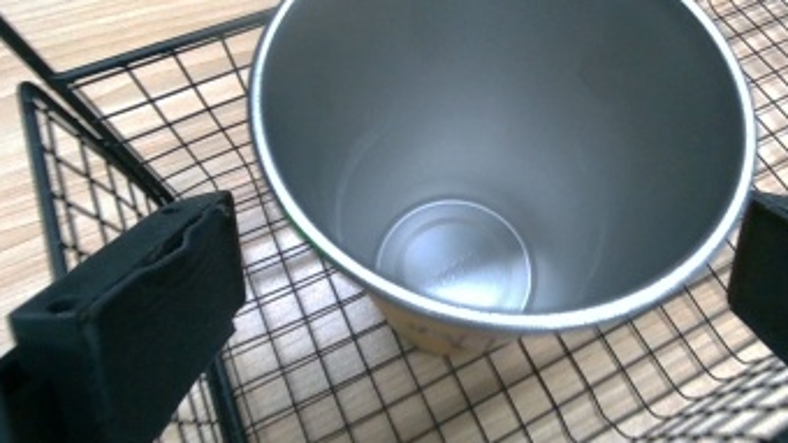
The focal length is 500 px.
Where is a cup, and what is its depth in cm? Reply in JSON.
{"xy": [501, 110], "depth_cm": 14.1}
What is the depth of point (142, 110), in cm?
21.4
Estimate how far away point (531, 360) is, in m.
0.174
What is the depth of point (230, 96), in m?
0.218
